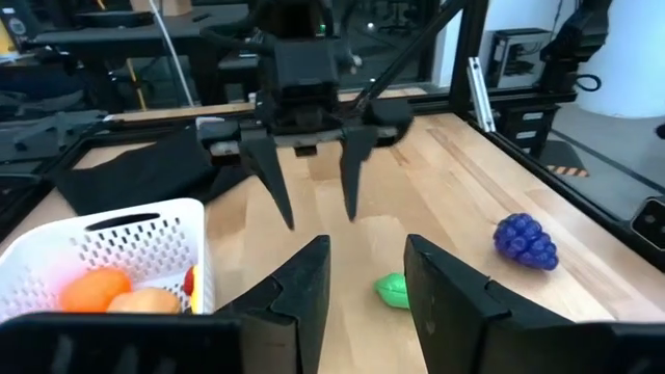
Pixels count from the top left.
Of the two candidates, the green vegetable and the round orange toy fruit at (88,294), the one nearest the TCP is the green vegetable.
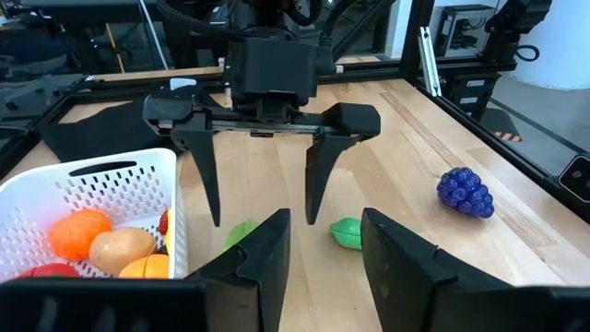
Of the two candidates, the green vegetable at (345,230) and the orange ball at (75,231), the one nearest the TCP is the green vegetable.
